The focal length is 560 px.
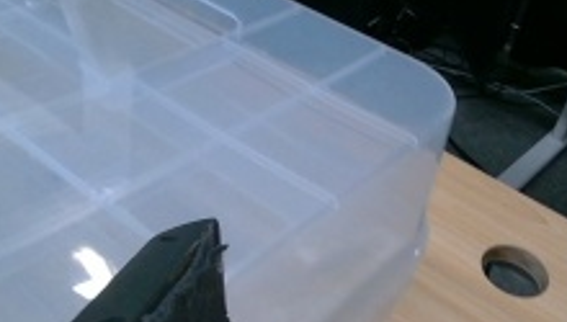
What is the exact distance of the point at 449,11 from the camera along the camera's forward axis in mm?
2009

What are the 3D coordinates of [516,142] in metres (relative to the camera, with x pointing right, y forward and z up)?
(0.707, 1.633, 0.057)

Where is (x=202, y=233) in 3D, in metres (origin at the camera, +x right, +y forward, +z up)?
(-0.013, 0.092, -0.012)

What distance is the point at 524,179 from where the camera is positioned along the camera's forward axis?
1.46m

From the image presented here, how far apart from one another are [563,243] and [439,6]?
1776 millimetres

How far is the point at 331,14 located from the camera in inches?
67.76

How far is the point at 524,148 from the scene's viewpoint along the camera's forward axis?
1.62 m

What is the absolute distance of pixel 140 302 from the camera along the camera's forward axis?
0.07 metres

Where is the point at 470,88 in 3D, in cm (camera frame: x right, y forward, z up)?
(63.2, 185.4, 24.5)

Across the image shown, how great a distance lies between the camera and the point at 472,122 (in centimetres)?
171.1

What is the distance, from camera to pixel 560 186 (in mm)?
1489

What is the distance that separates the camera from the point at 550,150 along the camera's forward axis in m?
1.57

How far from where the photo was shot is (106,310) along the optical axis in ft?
0.23
